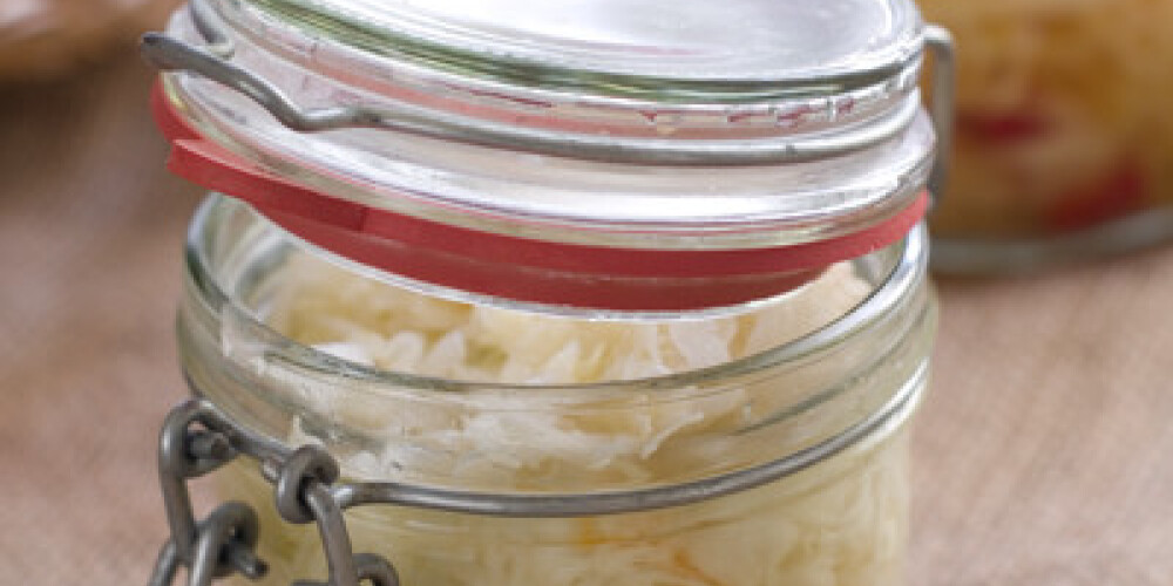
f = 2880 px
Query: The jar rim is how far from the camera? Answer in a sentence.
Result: It's roughly 0.335 metres from the lens.
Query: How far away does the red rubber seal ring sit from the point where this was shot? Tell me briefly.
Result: 0.321 metres from the camera.
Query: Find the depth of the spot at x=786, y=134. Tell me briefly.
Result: Approximately 0.327 metres.
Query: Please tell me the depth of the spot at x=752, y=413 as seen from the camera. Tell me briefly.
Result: Close to 0.335 metres.
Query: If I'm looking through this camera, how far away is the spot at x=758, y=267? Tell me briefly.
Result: 0.326 metres.
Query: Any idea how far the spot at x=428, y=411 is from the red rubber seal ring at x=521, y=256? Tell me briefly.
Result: ~0.022 metres
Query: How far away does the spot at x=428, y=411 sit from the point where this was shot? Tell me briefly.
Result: Roughly 0.328 metres.
